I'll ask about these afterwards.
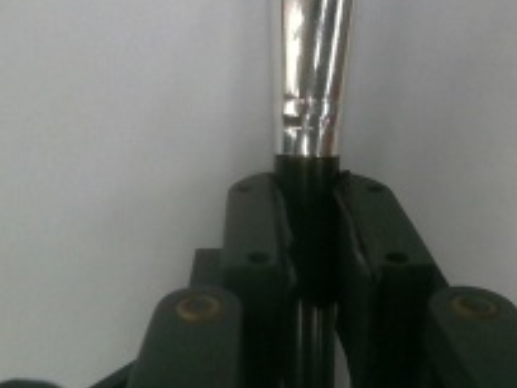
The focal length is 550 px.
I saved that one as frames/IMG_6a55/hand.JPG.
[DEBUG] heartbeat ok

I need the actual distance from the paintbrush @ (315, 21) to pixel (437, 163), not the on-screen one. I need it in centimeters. roughly 4.2 centimetres
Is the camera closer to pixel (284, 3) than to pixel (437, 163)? Yep.
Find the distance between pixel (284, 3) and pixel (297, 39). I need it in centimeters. Estimated: 0.6 centimetres.
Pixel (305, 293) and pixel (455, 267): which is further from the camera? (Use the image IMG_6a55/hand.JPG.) Pixel (455, 267) sits farther back.
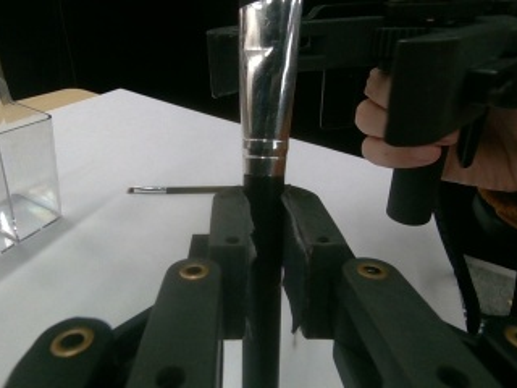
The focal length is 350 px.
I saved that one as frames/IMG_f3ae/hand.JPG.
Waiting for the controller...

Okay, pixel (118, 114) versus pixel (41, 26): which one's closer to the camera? Should be pixel (118, 114).
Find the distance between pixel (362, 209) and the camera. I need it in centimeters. I'd estimate 38.1 centimetres.
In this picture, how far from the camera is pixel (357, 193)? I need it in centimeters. 40.9 centimetres.
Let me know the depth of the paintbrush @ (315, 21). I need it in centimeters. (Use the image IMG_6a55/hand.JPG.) It's roughly 8.7 centimetres from the lens.
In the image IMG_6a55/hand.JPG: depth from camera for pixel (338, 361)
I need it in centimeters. 9.8 centimetres, roughly.
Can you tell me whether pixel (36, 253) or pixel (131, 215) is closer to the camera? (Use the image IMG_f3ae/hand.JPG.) Pixel (36, 253) is the nearer one.
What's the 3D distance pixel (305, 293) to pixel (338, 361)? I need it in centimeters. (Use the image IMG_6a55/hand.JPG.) They're about 1.5 centimetres apart.
